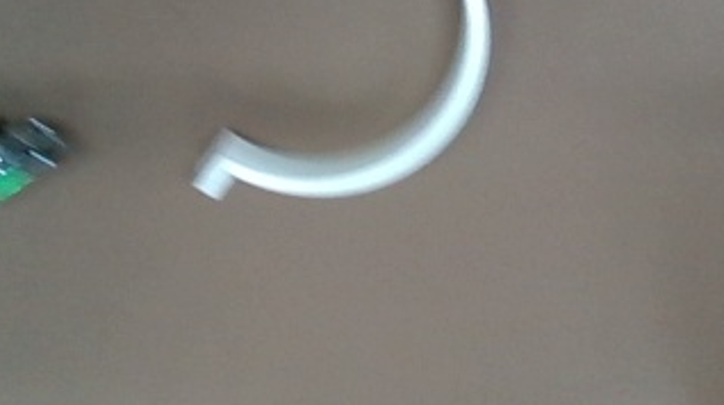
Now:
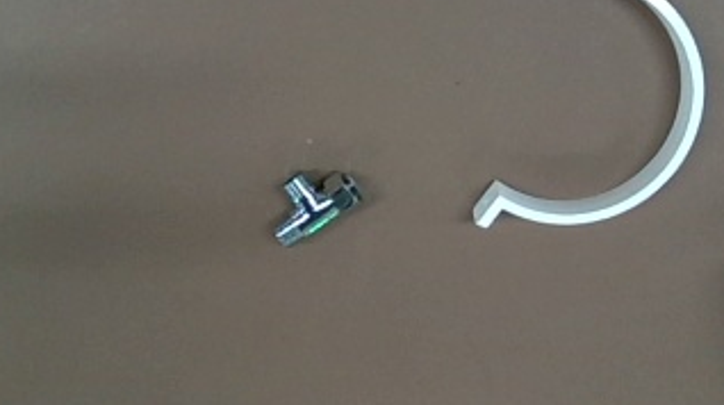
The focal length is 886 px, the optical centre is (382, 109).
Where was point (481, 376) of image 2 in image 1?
[224, 359]
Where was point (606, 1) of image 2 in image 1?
out of view
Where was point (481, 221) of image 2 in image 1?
[207, 187]
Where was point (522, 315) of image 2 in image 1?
[270, 292]
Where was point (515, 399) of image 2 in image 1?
[266, 384]
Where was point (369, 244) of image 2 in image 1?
[74, 208]
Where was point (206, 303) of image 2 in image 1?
out of view
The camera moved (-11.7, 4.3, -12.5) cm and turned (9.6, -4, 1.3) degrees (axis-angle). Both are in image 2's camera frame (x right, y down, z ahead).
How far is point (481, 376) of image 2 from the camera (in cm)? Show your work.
Match in image 1: (224, 359)
Lens distortion: small
Without the rotation = (224, 359) rotated by (-9.6, 4, -1.3) degrees = (287, 529)
Disparity in x = 287 − 481 = -194 px
Pixels from centre = 287 − 382 = -95 px
Depth = (focal length × move right − pixels from centre × move ahead) ÷ disparity = (886 × (-11.7) − (-95) × (-12.5)) ÷ (-194) = (-10366.2 − 1187.5) ÷ (-194) = -11553.7 ÷ (-194) = 59.6 cm
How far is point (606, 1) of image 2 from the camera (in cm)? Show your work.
Match in image 1: out of view, so can't triangulate
Depth by eye ≈ 53.7 cm
